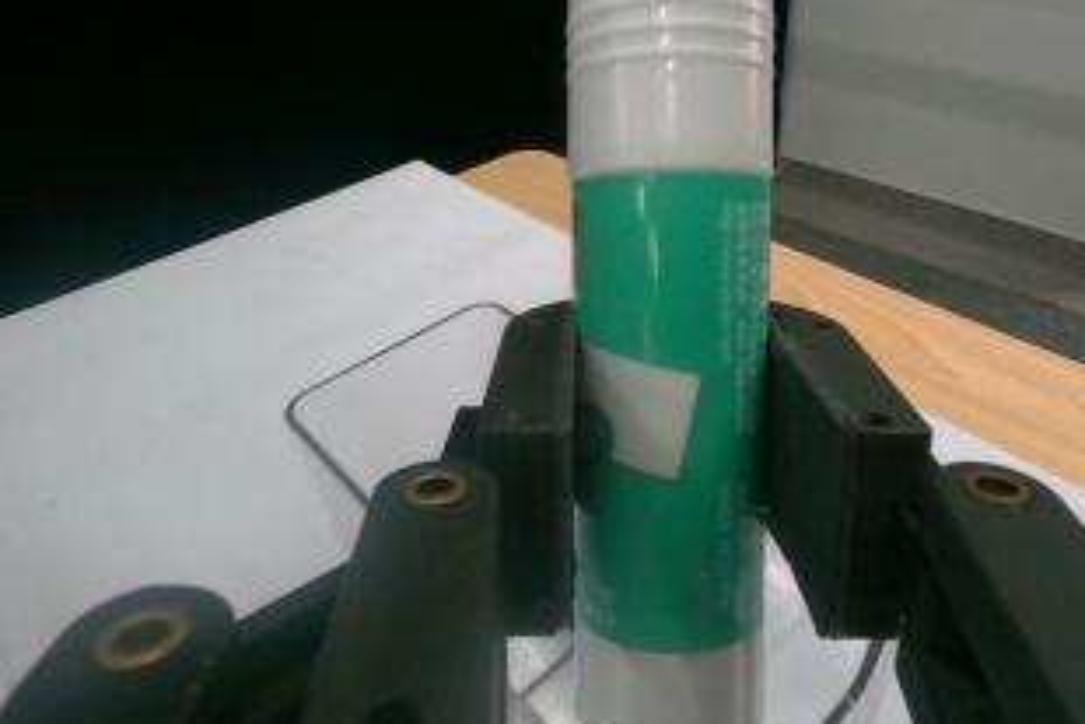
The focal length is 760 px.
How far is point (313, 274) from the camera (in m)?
0.424
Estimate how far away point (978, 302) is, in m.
1.462
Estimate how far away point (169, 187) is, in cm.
58.6
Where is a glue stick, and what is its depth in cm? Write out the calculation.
Pixel: (670, 1)
Edge pixels: (582, 342), (764, 342)
Apparent size = 764 - 582 = 182 px
Actual size ≈ 2.2 cm
Depth = focal length * actual size / apparent size = 760 * 2.2 / 182 = 9.2 cm
